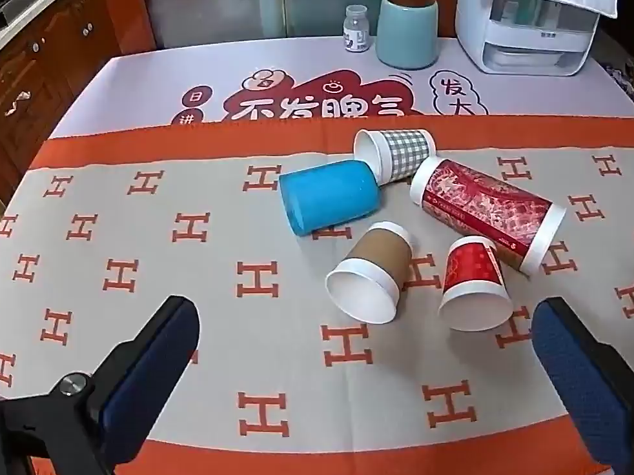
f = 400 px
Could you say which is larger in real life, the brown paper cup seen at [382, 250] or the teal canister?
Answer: The teal canister
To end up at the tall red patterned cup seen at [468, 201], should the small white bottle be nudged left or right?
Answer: Right
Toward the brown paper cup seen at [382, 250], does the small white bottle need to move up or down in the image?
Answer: Down
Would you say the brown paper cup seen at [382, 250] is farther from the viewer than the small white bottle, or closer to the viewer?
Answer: Closer
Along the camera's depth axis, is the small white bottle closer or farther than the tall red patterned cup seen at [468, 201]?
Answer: Farther
